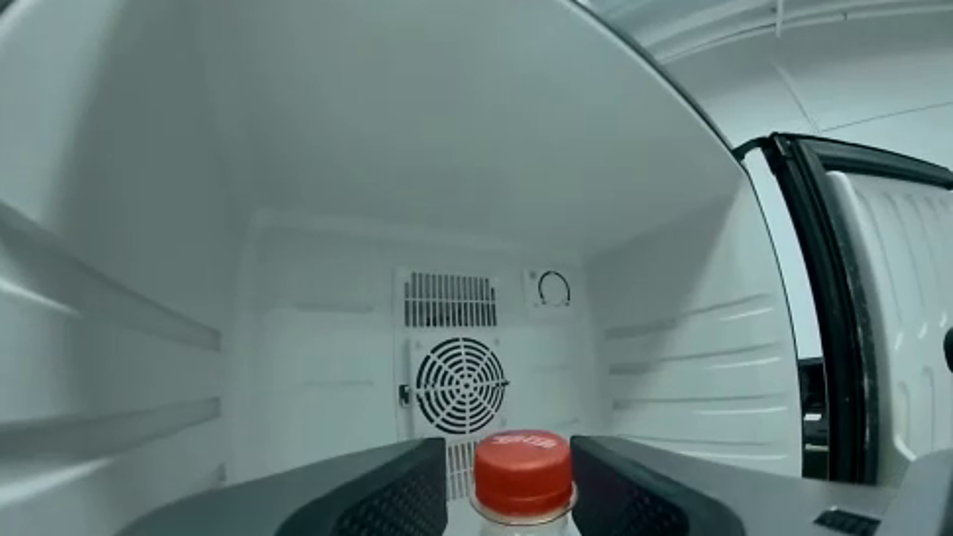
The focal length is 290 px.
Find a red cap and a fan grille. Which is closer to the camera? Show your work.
Red cap: at (519, 485), depth ≈ 7.9 cm
Fan grille: at (458, 385), depth ≈ 24.0 cm
Comparison: 7.9 < 24.0
Closer: red cap
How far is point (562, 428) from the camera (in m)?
0.295
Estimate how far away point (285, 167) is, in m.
0.139
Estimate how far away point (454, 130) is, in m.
0.144
